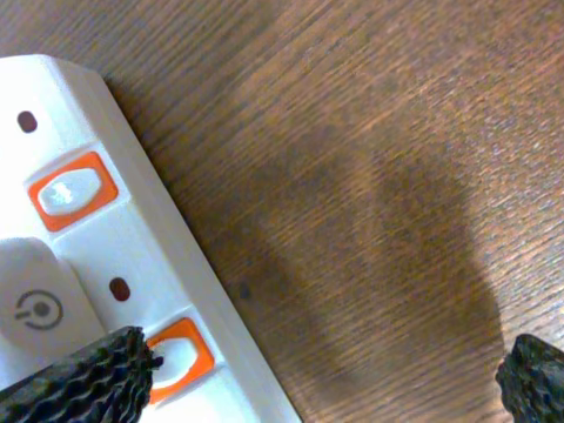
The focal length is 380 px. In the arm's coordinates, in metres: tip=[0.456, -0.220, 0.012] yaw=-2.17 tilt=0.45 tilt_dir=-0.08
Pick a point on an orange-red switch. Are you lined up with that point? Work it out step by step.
Orange-red switch: pixel (179, 351)
Where the gripper would land: (346, 323)
Offset right in the image ≈ -0.041 m
Offset up in the image ≈ -0.004 m
Image right, in the arm's axes = (cos(yaw), sin(yaw)) = (cos(-2.17), sin(-2.17)) = (-0.564, -0.826)
Image up, in the arm's axes = (-sin(yaw), cos(yaw)) = (0.826, -0.564)
Move = offset right × image right + offset up × image up = -0.041 × (-0.564, -0.826) + (-0.004) × (0.826, -0.564) = (0.020, 0.036) m
New position = tip + move = (0.456, -0.220) + (0.020, 0.036) = (0.476, -0.184) m
Length of the move = √(0.020² + 0.036²) = 0.041 m
Lined up (within 0.02 m)? 0.041 ≥ 0.02, so no
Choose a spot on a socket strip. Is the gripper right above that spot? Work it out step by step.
Socket strip: pixel (133, 247)
Where the gripper would land: (346, 323)
Offset right in the image ≈ -0.056 m
Offset up in the image ≈ 0.024 m
Image right, in the arm's axes = (cos(yaw), sin(yaw)) = (cos(-2.17), sin(-2.17)) = (-0.564, -0.826)
Image up, in the arm's axes = (-sin(yaw), cos(yaw)) = (0.826, -0.564)
Move = offset right × image right + offset up × image up = -0.056 × (-0.564, -0.826) + 0.024 × (0.826, -0.564) = (0.051, 0.033) m
New position = tip + move = (0.456, -0.220) + (0.051, 0.033) = (0.507, -0.187) m
Length of the move = √(0.051² + 0.033²) = 0.061 m
Lined up (within 0.02 m)? 0.061 ≥ 0.02, so no
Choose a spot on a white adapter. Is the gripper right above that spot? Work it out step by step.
White adapter: pixel (11, 300)
Where the gripper would land: (346, 323)
Offset right in the image ≈ -0.062 m
Offset up in the image ≈ 0.017 m
Image right, in the arm's axes = (cos(yaw), sin(yaw)) = (cos(-2.17), sin(-2.17)) = (-0.564, -0.826)
Image up, in the arm's axes = (-sin(yaw), cos(yaw)) = (0.826, -0.564)
Move = offset right × image right + offset up × image up = -0.062 × (-0.564, -0.826) + 0.017 × (0.826, -0.564) = (0.049, 0.042) m
New position = tip + move = (0.456, -0.220) + (0.049, 0.042) = (0.505, -0.178) m
Length of the move = √(0.049² + 0.042²) = 0.065 m
Lined up (within 0.02 m)? 0.065 ≥ 0.02, so no
